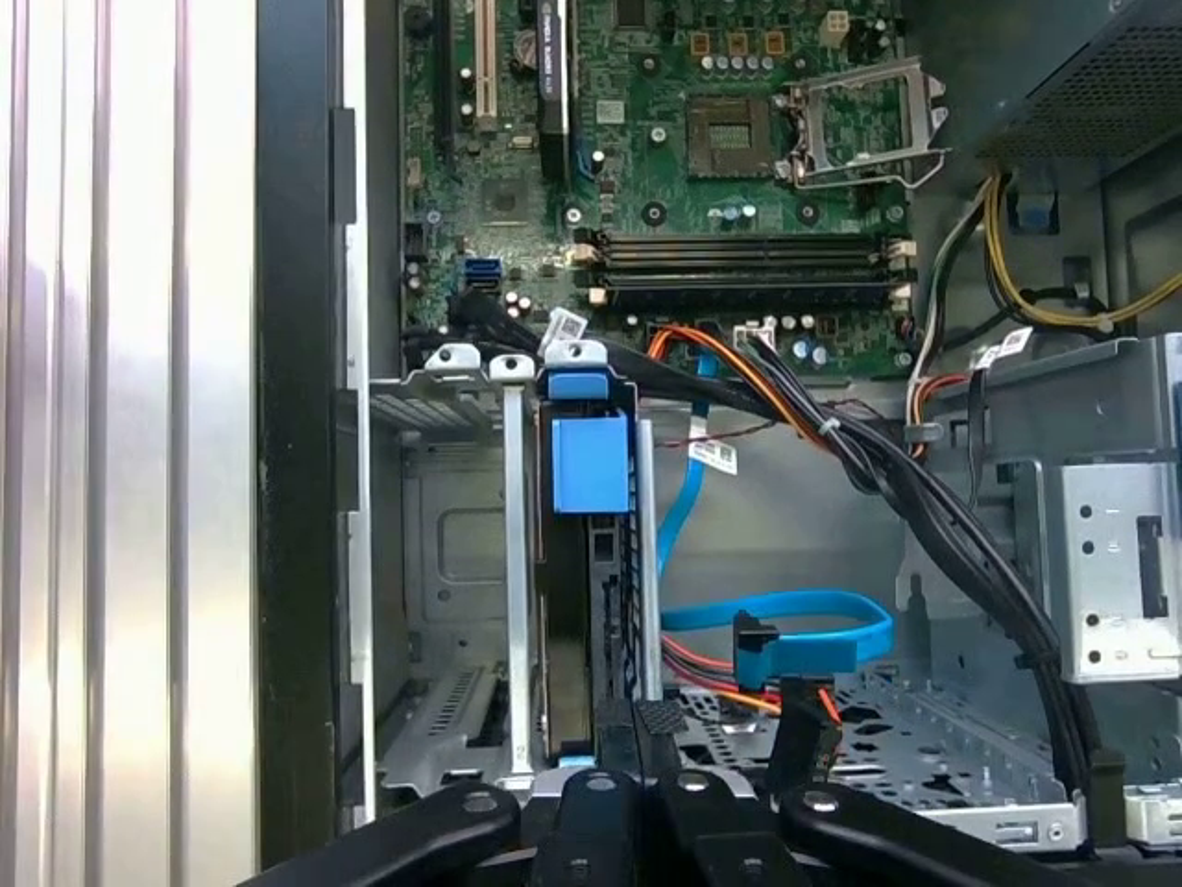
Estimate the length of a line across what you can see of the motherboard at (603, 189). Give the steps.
True size ≈ 24.3 cm
Edge pixels: (405, 189), (907, 189)
Apparent size = 907 - 405 = 502 px
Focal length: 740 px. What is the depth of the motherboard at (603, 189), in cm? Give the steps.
Distance from the camera = focal length · true size / apparent size = 740 · 24.3 / 502 = 35.8 cm
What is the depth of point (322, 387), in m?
0.185
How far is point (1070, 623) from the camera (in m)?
0.202
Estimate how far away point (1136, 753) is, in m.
0.219
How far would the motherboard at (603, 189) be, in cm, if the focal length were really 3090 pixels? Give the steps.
Distance from the camera = focal length · true size / apparent size = 3090 · 24.3 / 502 = 149.6 cm
